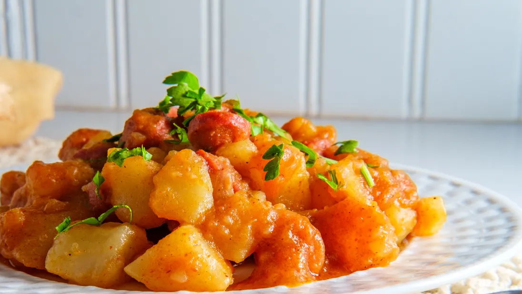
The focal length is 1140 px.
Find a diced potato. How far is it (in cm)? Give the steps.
Position in the image: (183, 263)
Opposite edges: (128, 265), (232, 268)
Size in the image = sqrt((232 - 128)^2 + (268 - 265)^2) = 104 px
Physical size: about 3.4 cm
Depth = focal length * physical size / size in the image = 1140 * 3.4 / 104 = 37.3 cm
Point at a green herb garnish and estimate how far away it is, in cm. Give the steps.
Position in the image: (90, 220)
Opposite edges: (56, 229), (132, 210)
Size in the image = sqrt((132 - 56)^2 + (229 - 210)^2) = 78 px
Physical size: about 2.7 cm
Depth = focal length * physical size / size in the image = 1140 * 2.7 / 78 = 39.5 cm
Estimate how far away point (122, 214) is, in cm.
40.2
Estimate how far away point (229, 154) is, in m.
0.412
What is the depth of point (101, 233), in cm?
39.2
